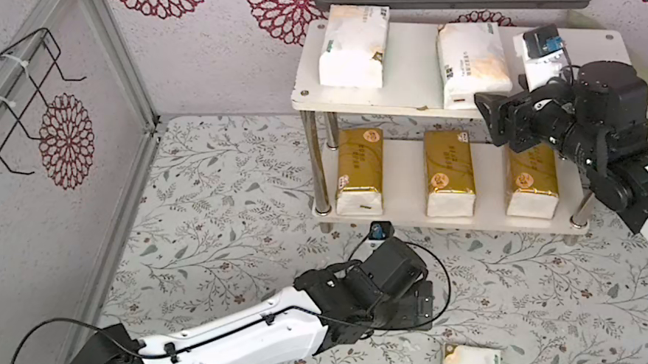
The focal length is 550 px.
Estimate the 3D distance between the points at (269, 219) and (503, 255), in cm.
45.1
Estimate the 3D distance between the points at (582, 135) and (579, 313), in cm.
46.6
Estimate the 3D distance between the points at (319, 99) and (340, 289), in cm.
29.2
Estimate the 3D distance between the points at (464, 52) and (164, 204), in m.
0.690
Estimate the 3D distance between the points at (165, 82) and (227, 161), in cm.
23.6
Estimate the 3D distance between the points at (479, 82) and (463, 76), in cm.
2.3
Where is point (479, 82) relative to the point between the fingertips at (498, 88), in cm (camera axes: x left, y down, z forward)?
2.9, -0.5, -2.0
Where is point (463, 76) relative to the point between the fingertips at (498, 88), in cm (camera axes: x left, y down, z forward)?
5.1, -1.3, -1.7
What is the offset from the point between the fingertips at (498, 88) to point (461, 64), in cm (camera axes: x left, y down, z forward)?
5.1, -3.1, -0.7
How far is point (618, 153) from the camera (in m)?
0.561
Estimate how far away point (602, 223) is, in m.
1.061
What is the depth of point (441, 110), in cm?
76.2
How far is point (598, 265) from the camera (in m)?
0.996
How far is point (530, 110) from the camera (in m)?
0.650
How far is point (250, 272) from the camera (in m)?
0.993
